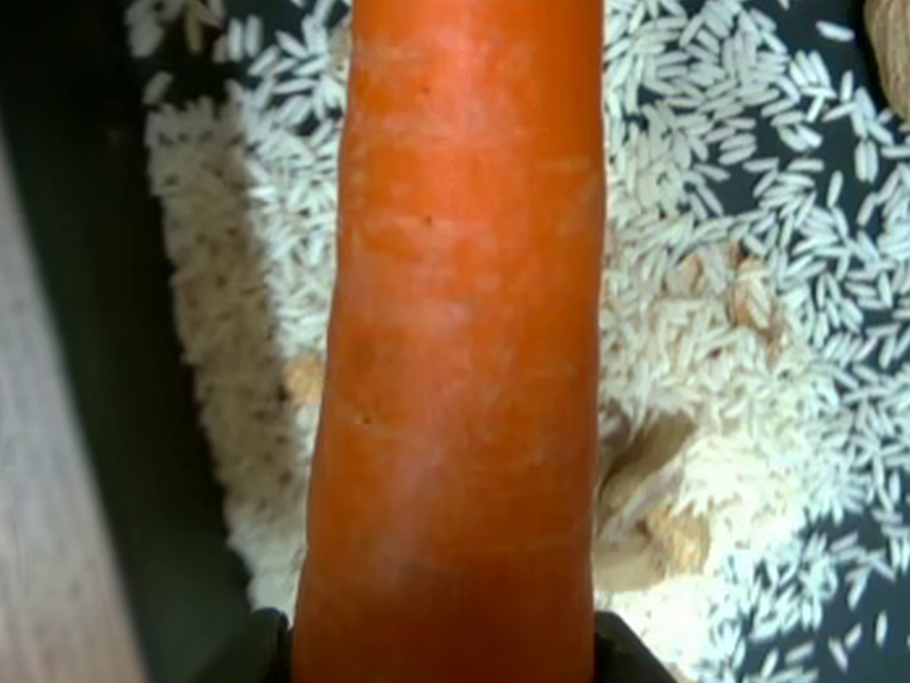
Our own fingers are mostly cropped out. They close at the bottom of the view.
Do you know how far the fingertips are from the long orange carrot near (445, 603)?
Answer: Distance is 2.4 cm.
